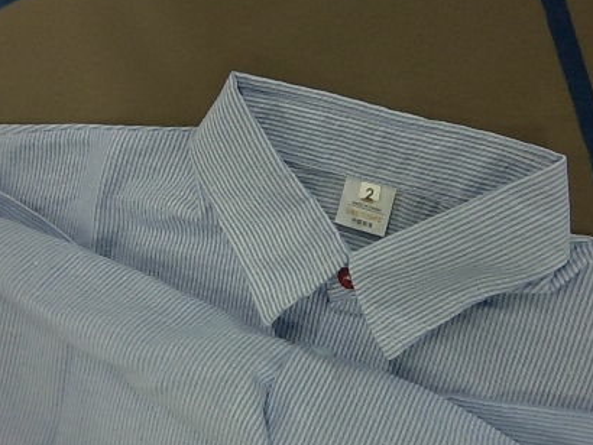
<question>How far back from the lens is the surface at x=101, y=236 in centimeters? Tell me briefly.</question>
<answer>About 36.6 centimetres from the camera.</answer>
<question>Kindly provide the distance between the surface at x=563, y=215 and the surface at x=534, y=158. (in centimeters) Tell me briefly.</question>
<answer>Best guess: 2.9 centimetres.</answer>
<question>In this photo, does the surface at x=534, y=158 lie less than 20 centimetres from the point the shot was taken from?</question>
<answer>no</answer>
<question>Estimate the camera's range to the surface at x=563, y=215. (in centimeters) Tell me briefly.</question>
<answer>28.7 centimetres from the camera.</answer>
